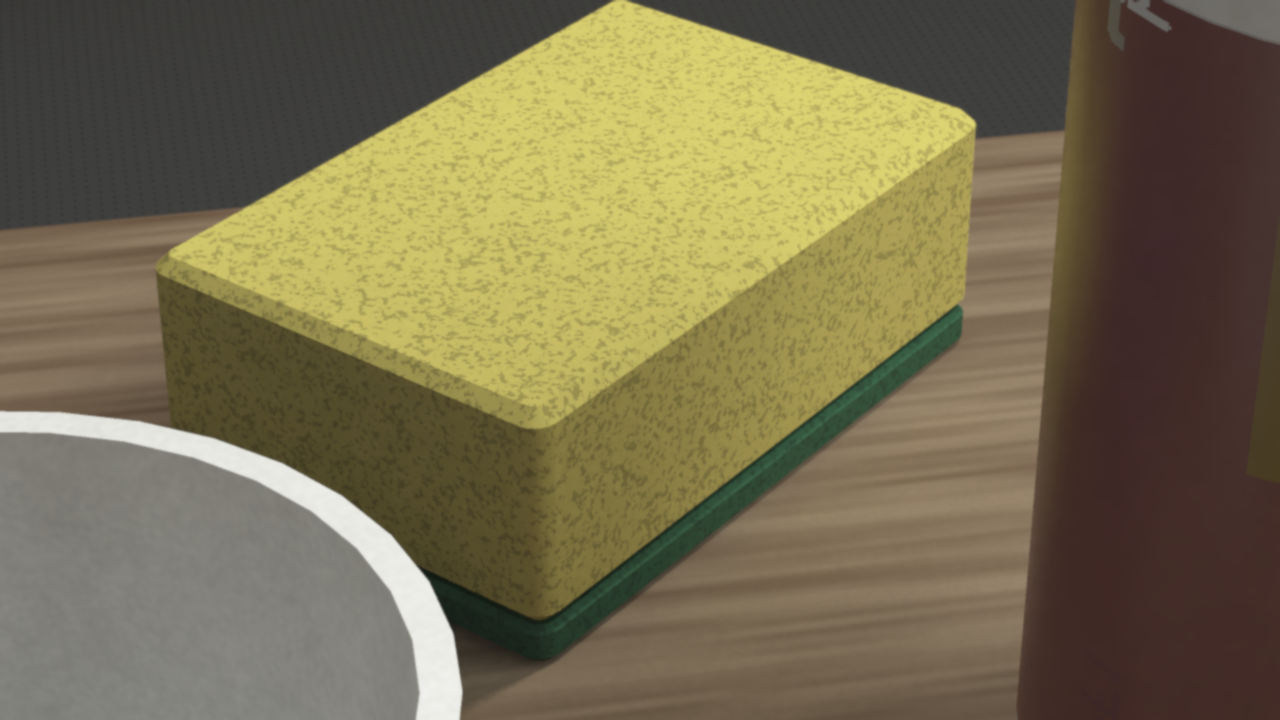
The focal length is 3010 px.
<question>what depth is the sponge at x=580, y=307 at
A: 58.9 cm
B: 40.1 cm
C: 27.4 cm</question>
<answer>B</answer>
<question>the depth at the point at x=635, y=193?
A: 42.8 cm
B: 25.6 cm</question>
<answer>A</answer>
<question>What is the range offset of the point at x=231, y=411 behind the point at x=1117, y=416?
A: 5.4 cm
B: 9.6 cm</question>
<answer>B</answer>
<question>Compare the point at x=158, y=253 with the point at x=985, y=126: which one is closer to the camera?
A: the point at x=158, y=253
B: the point at x=985, y=126</question>
<answer>A</answer>
<question>How long would a straight line from the point at x=985, y=126 to the sponge at x=580, y=307 be?
A: 165.0 cm
B: 114.9 cm
C: 237.0 cm
D: 340.4 cm</question>
<answer>A</answer>
<question>Okay, the point at x=1025, y=704 versus the point at x=35, y=385: which one's closer to the camera?
A: the point at x=1025, y=704
B: the point at x=35, y=385</question>
<answer>A</answer>
